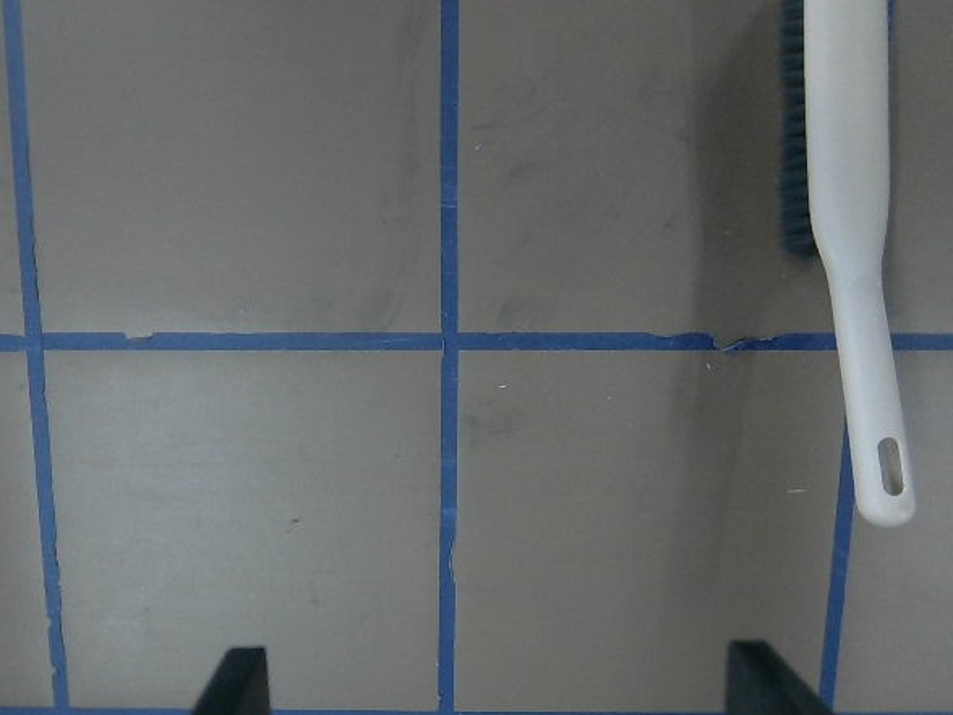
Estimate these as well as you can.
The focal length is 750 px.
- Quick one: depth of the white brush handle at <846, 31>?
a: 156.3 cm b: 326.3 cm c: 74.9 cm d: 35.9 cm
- d: 35.9 cm
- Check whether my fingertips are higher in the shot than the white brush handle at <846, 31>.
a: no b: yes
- a: no
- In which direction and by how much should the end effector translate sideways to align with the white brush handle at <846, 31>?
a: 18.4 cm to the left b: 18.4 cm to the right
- b: 18.4 cm to the right
